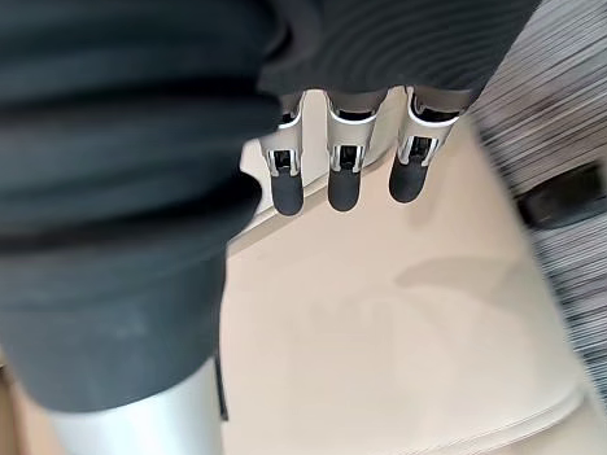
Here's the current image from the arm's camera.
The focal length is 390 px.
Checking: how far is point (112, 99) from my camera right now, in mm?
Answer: 46
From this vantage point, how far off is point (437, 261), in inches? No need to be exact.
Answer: 11
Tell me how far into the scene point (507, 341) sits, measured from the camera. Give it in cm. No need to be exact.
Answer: 27
